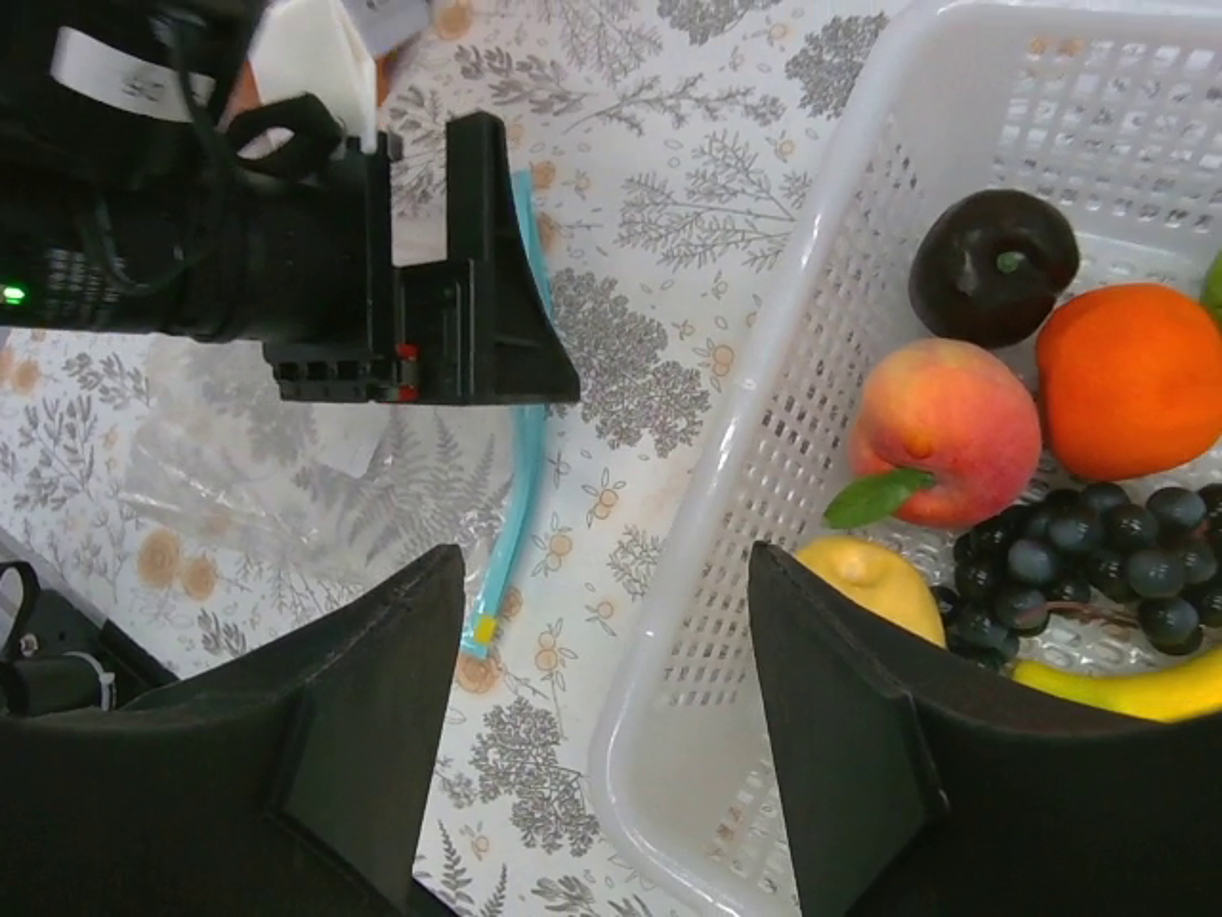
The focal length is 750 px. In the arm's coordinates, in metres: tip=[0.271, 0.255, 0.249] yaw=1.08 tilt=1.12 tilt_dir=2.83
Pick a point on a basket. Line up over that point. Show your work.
Basket: at (1089, 109)
Spot straight below the gripper: (779, 605)
Offset right in the image ≈ 0.139 m
Offset up in the image ≈ 0.183 m
Image right, in the arm's axes = (cos(yaw), sin(yaw)) = (cos(1.08), sin(1.08)) = (0.471, 0.882)
Image up, in the arm's axes = (-sin(yaw), cos(yaw)) = (-0.882, 0.471)
Move = offset right * image right + offset up * image up = 0.139 * (0.471, 0.882) + 0.183 * (-0.882, 0.471) = (-0.096, 0.209) m
Target = tip + move = (0.271, 0.255) + (-0.096, 0.209) = (0.175, 0.464) m
Length of the move = sqrt((-0.096)^2 + 0.209^2) = 0.230 m
Lined up before moving (within 0.02 m)? 0.230 >= 0.02, so no
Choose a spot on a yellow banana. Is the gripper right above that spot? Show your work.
Yellow banana: at (1180, 692)
Spot straight below the gripper: (779, 605)
Offset right in the image ≈ 0.148 m
Offset up in the image ≈ -0.035 m
Image right, in the arm's axes = (cos(yaw), sin(yaw)) = (cos(1.08), sin(1.08)) = (0.471, 0.882)
Image up, in the arm's axes = (-sin(yaw), cos(yaw)) = (-0.882, 0.471)
Move = offset right * image right + offset up * image up = 0.148 * (0.471, 0.882) + (-0.035) * (-0.882, 0.471) = (0.101, 0.114) m
Target = tip + move = (0.271, 0.255) + (0.101, 0.114) = (0.372, 0.369) m
Length of the move = sqrt(0.101^2 + 0.114^2) = 0.152 m
Lined up (within 0.02 m)? 0.152 >= 0.02, so no
